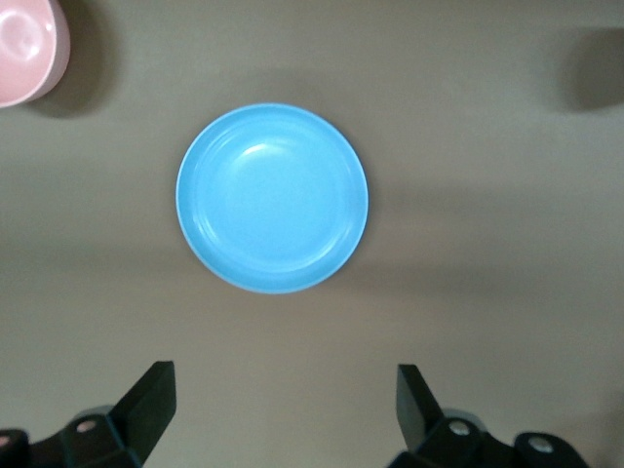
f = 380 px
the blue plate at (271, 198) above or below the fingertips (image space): above
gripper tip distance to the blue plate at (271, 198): 27.1 centimeters
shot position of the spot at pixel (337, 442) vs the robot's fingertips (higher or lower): lower
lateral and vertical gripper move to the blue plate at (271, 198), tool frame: 3.4 centimeters to the left, 7.1 centimeters up
